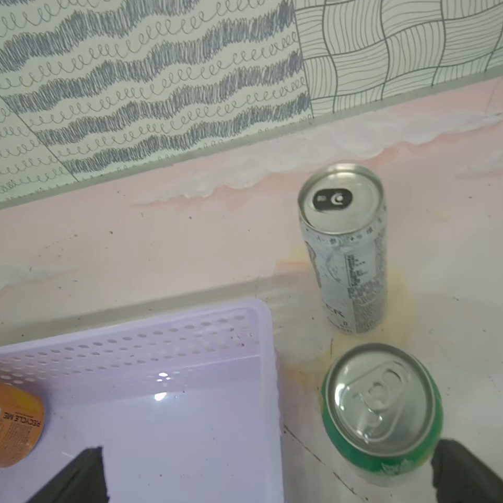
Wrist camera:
**with the bright green can at (381, 392) as reference, is the silver-white can at (342, 205) up or down in the image**
up

**I'm trying to figure out the layout here. Is the lilac basket at (162, 390) on the left or the right of the bright green can at (381, 392) in the photo?**
left

**If the robot picked up the lilac basket at (162, 390) and carried it over to the silver-white can at (342, 205), would it move up or down in the image?**
up

